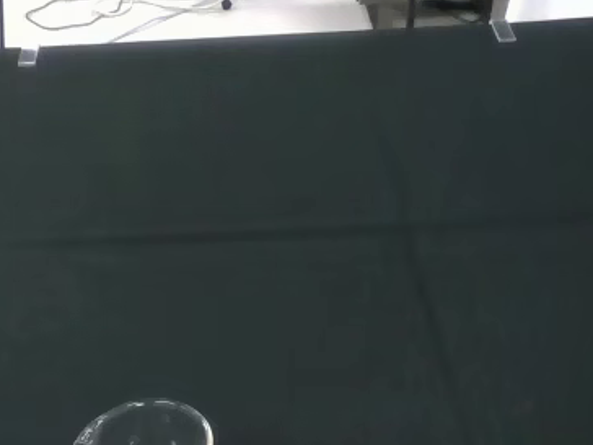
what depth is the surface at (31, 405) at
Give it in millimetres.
Around 651 millimetres.
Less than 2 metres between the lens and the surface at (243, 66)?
yes
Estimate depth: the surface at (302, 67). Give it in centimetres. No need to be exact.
Looks like 101 centimetres.
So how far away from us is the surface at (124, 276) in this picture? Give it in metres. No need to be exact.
It's 0.75 metres away.
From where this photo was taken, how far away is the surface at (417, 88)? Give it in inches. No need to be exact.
Estimated at 39 inches.
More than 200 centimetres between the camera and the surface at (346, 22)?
yes
